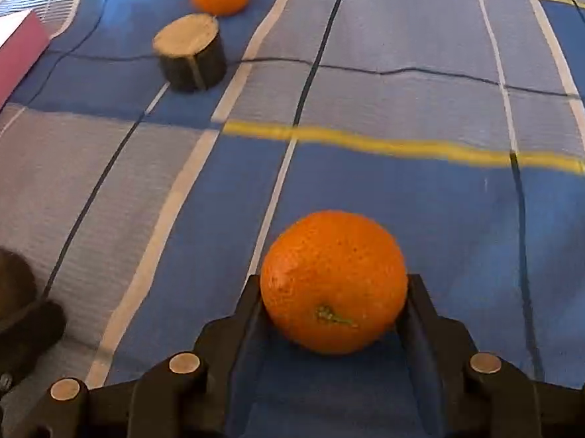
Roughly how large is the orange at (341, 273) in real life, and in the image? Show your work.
Real size ≈ 3.7 cm
Endpoints: (283, 332), (385, 230)
Size in pixels = √((385 − 283)² + (332 − 230)²) = 144 px
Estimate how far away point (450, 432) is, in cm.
6.2
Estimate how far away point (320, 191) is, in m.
0.15
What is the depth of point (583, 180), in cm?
14.5
